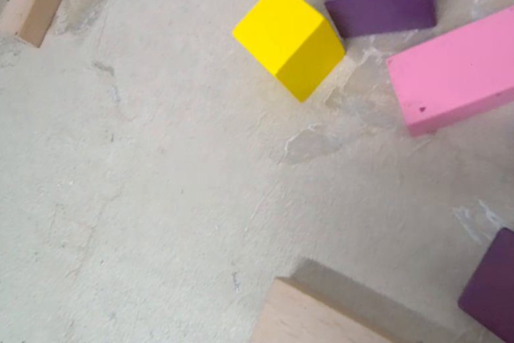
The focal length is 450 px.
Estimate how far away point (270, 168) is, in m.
0.199
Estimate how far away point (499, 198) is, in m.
0.166
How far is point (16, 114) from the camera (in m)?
0.264
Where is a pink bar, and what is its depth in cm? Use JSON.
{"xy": [495, 60], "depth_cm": 16.5}
